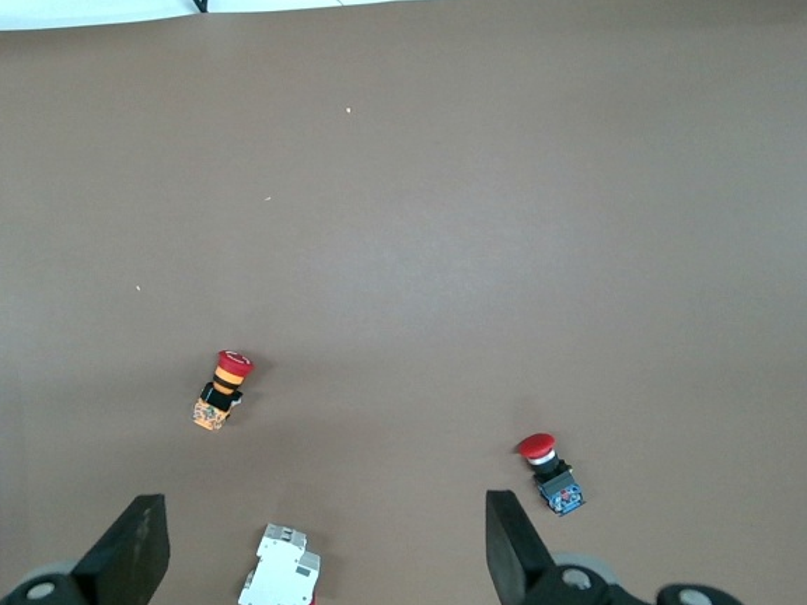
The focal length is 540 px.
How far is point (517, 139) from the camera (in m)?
0.583
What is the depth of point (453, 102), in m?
0.582
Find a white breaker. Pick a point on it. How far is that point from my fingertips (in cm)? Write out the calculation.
Where the fingertips would meet: pixel (326, 502), depth ≈ 16.4 cm
White breaker: pixel (279, 570), depth ≈ 53.9 cm
Ahead = object depth - fingertip depth = 53.9 - 16.4 = 37.5 cm
Right of the fingertips ≈ -7.1 cm
Down from the fingertips ≈ 20.6 cm
Distance = sqrt(ahead^2 + right^2 + down^2) = sqrt(37.5^2 + (-7.1)^2 + 20.6^2) = 43.4 cm
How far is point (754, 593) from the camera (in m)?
0.584
